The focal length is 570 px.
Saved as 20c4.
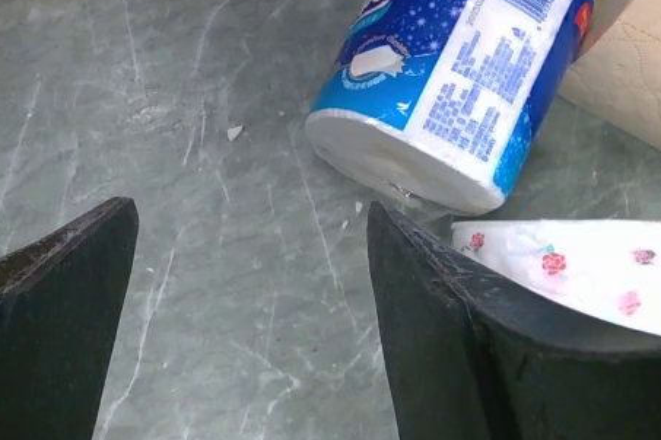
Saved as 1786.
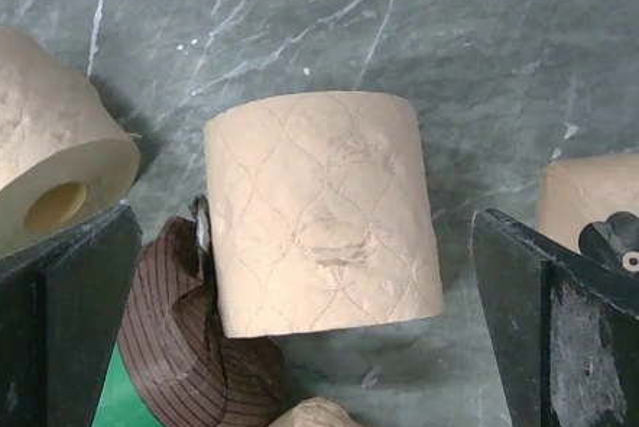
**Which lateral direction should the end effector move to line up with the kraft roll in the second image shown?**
left

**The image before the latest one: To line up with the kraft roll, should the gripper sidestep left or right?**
right

